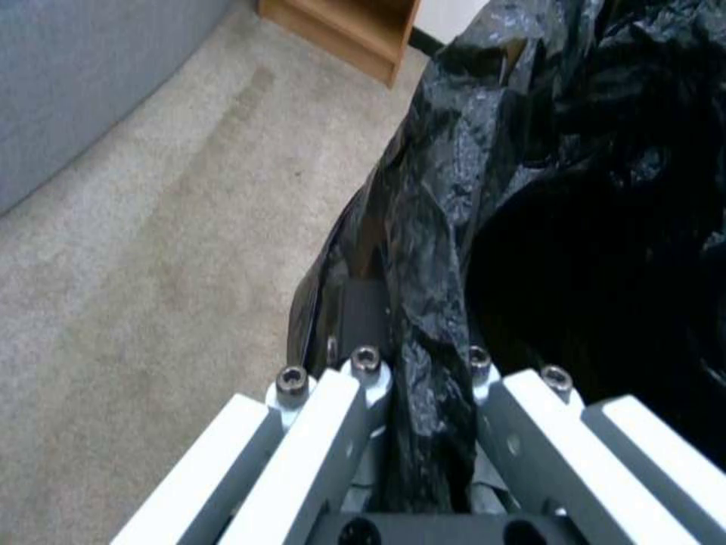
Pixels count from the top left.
Q: How much further from the lens than the black bag at x=454, y=189 is the spot at pixel x=153, y=43?
A: about 0.519 m
Q: How much further from the lens than the spot at pixel x=447, y=366 is the spot at pixel x=292, y=258?
A: about 0.497 m
Q: How much further from the lens than the spot at pixel x=563, y=490 is the spot at pixel x=51, y=427?
A: about 0.293 m
Q: How much further from the lens than the spot at pixel x=129, y=220 is the spot at pixel x=218, y=169?
A: about 0.114 m
